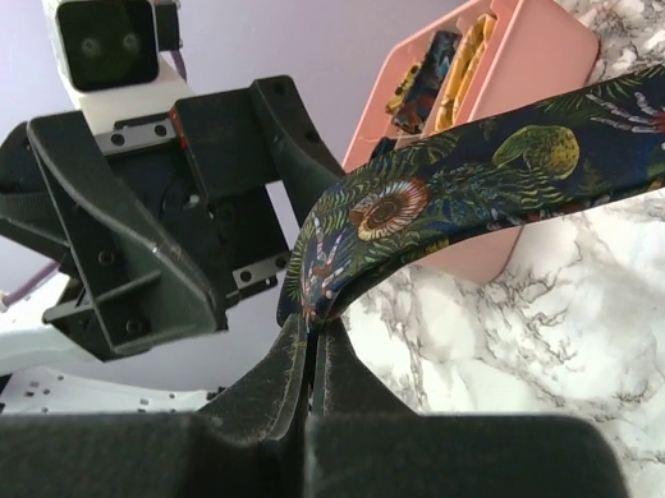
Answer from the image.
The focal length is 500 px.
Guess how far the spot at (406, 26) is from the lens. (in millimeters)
665 mm
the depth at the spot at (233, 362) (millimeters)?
828 mm
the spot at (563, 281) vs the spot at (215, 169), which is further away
The spot at (563, 281)
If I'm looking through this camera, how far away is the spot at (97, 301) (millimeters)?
197 mm
